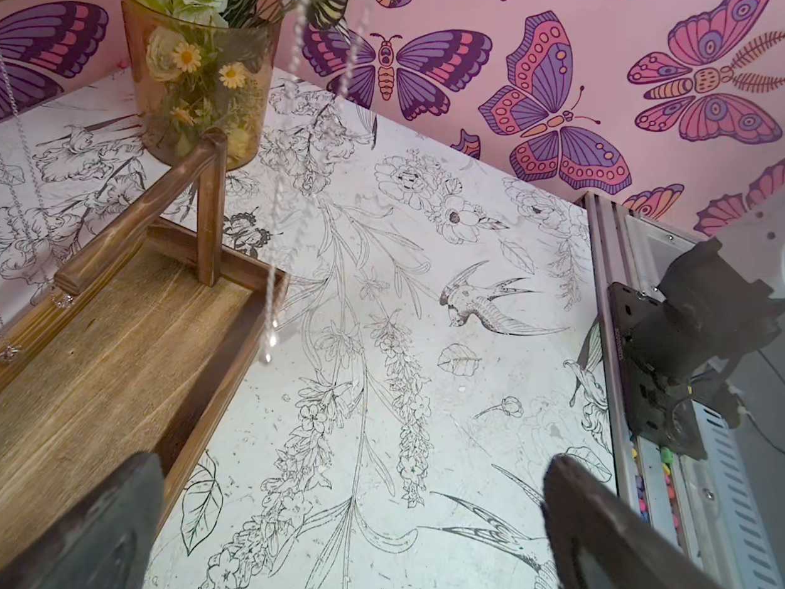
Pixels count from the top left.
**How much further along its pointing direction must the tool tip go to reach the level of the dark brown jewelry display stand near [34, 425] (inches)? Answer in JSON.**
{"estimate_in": 5.5}

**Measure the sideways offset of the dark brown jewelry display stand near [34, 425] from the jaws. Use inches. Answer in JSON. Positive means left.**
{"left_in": 8.5}

